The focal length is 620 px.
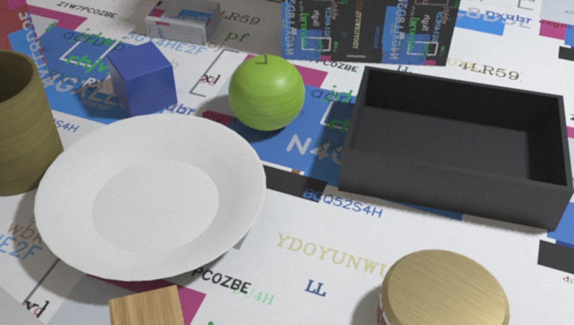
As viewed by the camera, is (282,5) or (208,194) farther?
(282,5)

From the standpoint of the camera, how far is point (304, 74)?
0.648m

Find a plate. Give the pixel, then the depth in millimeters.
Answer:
(149,197), 516 millimeters

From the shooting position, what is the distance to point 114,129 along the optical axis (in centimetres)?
54.9

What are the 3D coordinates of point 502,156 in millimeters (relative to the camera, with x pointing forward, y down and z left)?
(557, -6, -194)

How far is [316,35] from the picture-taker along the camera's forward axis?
0.642 m

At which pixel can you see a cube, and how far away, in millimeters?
(142, 79), 569 millimeters

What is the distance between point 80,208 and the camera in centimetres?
50.1

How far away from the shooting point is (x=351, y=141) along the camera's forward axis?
1.710 ft

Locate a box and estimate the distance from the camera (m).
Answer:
(183, 20), 0.676 m

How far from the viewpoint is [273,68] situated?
0.545m

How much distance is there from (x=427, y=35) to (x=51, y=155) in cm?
38.1

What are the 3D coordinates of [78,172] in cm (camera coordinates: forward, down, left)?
(52.1, 0.8, 17.5)

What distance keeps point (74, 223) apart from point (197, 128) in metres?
0.135

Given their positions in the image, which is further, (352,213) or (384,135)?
(384,135)

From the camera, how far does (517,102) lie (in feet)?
1.845

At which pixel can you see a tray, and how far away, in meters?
(459,140), 0.572 meters

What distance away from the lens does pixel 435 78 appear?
567mm

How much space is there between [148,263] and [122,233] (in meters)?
0.043

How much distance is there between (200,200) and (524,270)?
261 millimetres
